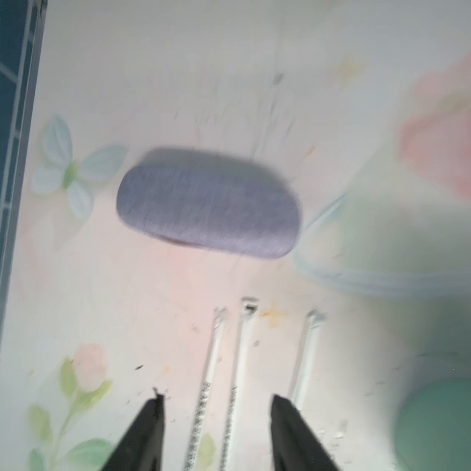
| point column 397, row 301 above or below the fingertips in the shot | above |
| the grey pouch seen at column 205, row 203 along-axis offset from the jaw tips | 14.8 centimeters |
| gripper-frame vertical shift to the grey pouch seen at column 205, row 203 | up by 2.3 centimeters |
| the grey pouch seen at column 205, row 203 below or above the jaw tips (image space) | above |
